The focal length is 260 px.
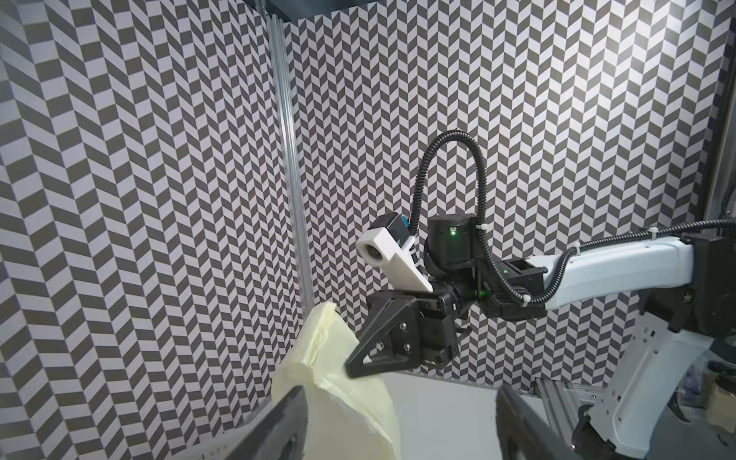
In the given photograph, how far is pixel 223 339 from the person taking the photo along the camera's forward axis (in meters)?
0.592

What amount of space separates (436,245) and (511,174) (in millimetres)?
435

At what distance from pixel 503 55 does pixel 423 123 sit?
8.57 inches

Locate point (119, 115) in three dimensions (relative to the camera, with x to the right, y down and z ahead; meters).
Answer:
(-0.437, -0.201, 0.407)

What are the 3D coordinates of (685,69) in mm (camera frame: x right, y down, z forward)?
(575, -345, 514)

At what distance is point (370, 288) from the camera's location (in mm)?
807

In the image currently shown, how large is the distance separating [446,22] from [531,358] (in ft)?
2.742

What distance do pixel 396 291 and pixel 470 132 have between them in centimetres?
50.6

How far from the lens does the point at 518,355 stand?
0.734 meters

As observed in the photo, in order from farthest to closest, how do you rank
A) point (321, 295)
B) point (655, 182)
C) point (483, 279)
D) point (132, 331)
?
point (321, 295), point (655, 182), point (132, 331), point (483, 279)

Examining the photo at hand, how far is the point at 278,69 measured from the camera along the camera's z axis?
27.59 inches

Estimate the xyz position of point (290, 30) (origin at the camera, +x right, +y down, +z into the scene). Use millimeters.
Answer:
(-284, -560, 695)

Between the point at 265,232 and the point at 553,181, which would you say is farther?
the point at 265,232

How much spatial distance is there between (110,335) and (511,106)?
873 millimetres

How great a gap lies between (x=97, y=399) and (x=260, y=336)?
1.015 feet

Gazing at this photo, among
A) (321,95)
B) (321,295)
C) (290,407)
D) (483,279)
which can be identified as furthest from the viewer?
(321,295)

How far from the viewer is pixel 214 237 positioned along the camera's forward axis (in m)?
0.564

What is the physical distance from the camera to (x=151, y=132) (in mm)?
448

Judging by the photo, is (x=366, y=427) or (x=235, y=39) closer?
(x=366, y=427)

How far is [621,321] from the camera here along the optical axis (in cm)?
65.0

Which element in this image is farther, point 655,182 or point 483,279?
point 655,182

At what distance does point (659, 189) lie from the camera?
1.853 feet

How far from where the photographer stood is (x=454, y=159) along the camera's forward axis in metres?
0.659
